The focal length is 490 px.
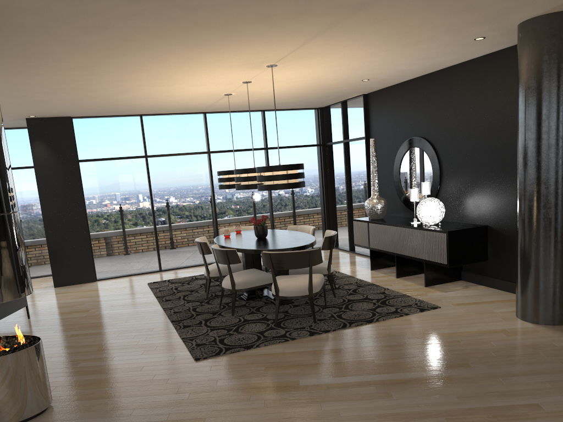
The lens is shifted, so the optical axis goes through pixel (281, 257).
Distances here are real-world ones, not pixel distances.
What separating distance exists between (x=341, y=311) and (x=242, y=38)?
296 centimetres

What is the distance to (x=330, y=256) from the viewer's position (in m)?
5.93

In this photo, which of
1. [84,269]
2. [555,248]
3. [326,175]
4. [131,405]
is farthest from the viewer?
[326,175]

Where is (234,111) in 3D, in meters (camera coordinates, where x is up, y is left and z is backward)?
(2.64, 0.85, -8.76)

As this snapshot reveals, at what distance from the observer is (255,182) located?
608 centimetres

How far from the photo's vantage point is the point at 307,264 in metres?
4.99

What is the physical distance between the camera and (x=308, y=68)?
18.3 feet

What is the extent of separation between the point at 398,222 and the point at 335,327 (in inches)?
99.4

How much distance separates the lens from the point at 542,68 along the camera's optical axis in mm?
4172

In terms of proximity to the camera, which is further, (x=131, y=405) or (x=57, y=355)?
(x=57, y=355)

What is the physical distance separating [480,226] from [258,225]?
2746mm

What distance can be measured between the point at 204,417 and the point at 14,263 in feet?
5.53

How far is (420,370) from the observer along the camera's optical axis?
12.5 ft

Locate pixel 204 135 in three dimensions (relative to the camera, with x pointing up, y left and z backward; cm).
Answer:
(219, 137, -869)

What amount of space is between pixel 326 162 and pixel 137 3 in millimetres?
6629

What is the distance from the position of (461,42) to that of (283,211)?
5.04 metres

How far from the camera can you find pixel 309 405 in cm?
338

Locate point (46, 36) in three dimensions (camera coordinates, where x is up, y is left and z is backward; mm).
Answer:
(1637, 1741, -3594)

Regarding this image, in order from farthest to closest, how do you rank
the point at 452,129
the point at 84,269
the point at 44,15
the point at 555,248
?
the point at 84,269 → the point at 452,129 → the point at 555,248 → the point at 44,15

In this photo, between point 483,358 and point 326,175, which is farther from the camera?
point 326,175

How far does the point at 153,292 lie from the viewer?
7125 millimetres

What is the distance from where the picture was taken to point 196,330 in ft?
17.0

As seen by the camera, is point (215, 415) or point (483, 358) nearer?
point (215, 415)
